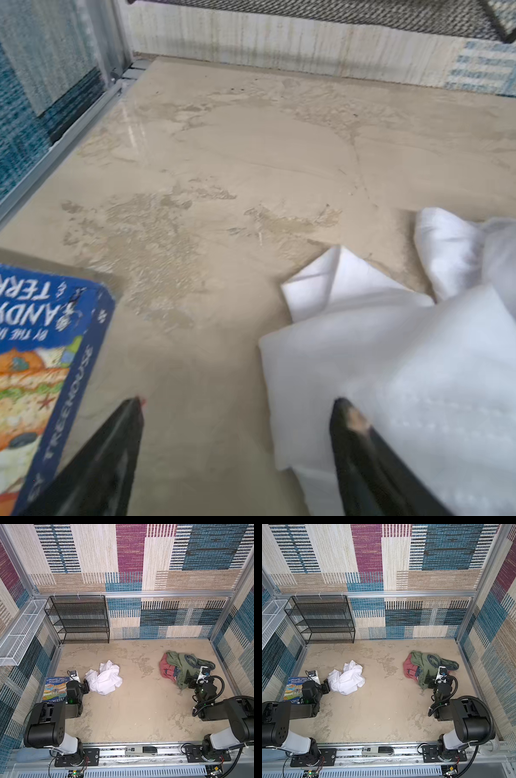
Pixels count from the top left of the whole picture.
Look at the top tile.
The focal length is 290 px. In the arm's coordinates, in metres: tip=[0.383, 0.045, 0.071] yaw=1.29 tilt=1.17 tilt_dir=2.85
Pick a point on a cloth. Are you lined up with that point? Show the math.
Cloth: at (465, 366)
Going straight down, the gripper lands at: (230, 446)
Gap right in the picture ≈ 0.071 m
Gap up in the picture ≈ 0.009 m
Picture right, in the arm's axes = (cos(yaw), sin(yaw)) = (cos(1.29), sin(1.29)) = (0.277, 0.961)
Picture up, in the arm's axes = (-sin(yaw), cos(yaw)) = (-0.961, 0.277)
Move = gap right * picture right + gap up * picture up = 0.071 * (0.277, 0.961) + 0.009 * (-0.961, 0.277) = (0.011, 0.071) m
New position = tip + move = (0.383, 0.045) + (0.011, 0.071) = (0.394, 0.116) m
Distance to move = sqrt(0.011^2 + 0.071^2) = 0.072 m
Lined up (within 0.02 m)? 0.072 >= 0.02, so no
